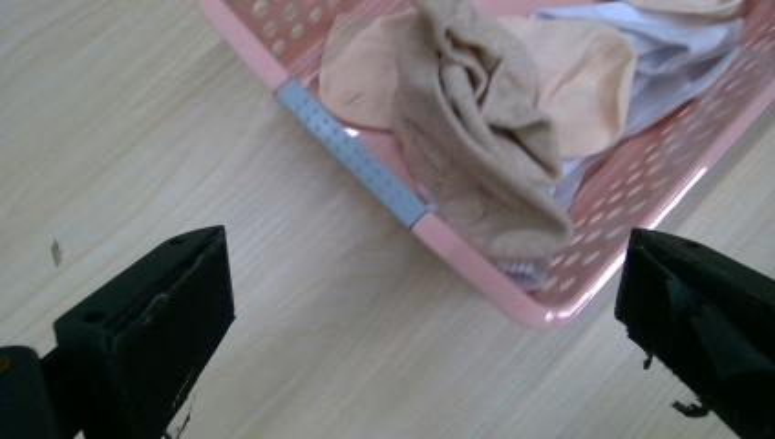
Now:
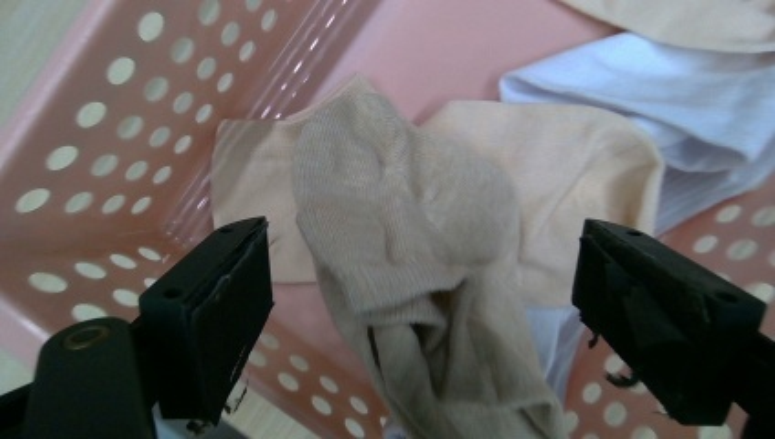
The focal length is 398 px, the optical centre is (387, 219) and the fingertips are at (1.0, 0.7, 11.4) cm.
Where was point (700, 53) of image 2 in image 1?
[667, 14]
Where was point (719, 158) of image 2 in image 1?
[675, 57]
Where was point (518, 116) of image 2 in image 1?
[541, 25]
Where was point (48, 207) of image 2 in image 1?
out of view
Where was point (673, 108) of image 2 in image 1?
[646, 25]
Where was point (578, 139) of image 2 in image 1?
[579, 37]
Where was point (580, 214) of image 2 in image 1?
[579, 92]
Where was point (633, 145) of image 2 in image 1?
[616, 44]
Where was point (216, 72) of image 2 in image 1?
out of view
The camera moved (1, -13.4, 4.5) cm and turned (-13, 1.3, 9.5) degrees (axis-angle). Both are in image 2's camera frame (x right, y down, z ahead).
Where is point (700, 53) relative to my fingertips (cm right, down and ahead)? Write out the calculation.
Same point in image 1: (667, 14)
Lens distortion: small
Corrected for the turn = (667, 14) rotated by (13, -1.3, -9.5) degrees = (650, -167)
Disparity in y = -167 - 53 = -220 px
Pixels from centre = -167 - 219 = -386 px
Depth = (focal length * move down - pixels from centre * move ahead) / disparity = (398 * (-13.4) - (-386) * 4.5) / (-220) = (-5333.2 - (-1737)) / (-220) = -3596.2 / (-220) = 16.3 cm
Right of the camera ~ 13.0 cm
Down from the camera ~ -6.9 cm
Offset = (right, down, depth) - fingertips = (13.0, -6.9, 16.3) - (1.0, 0.7, 11.4) = (12.0, -7.6, 4.9) cm
Would closing now pinch that exact spot? no
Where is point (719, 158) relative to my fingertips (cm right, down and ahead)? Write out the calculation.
Same point in image 1: (675, 57)
Lens distortion: small
Corrected for the turn = (675, 57) rotated by (13, -1.3, -9.5) degrees = (660, -111)
Disparity in y = -111 - 158 = -269 px
Pixels from centre = -111 - 219 = -330 px
Depth = (focal length * move down - pixels from centre * move ahead) / disparity = (398 * (-13.4) - (-330) * 4.5) / (-269) = (-5333.2 - (-1485)) / (-269) = -3848.2 / (-269) = 14.3 cm
Right of the camera ~ 12.1 cm
Down from the camera ~ -2.2 cm
Offset = (right, down, depth) - fingertips = (12.1, -2.2, 14.3) - (1.0, 0.7, 11.4) = (11.1, -2.9, 2.9) cm
Would closing now pinch that exact spot? no
